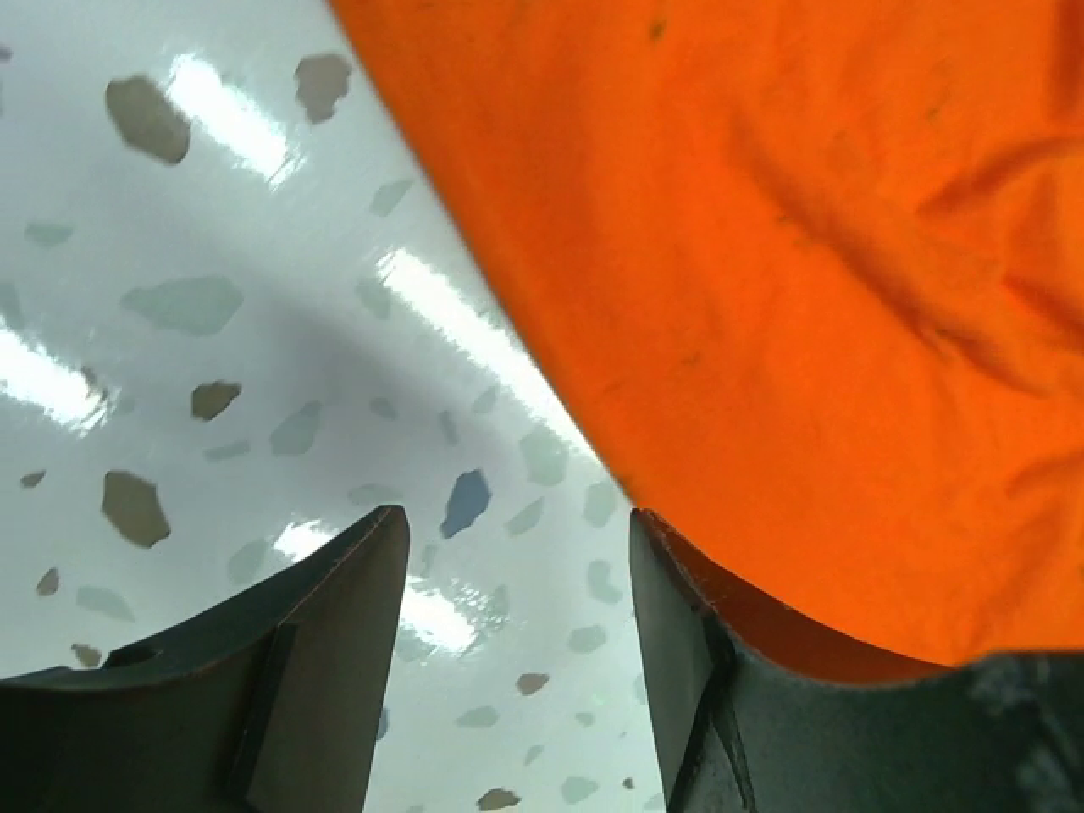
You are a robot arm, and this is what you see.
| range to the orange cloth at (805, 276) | 22.4 centimetres |
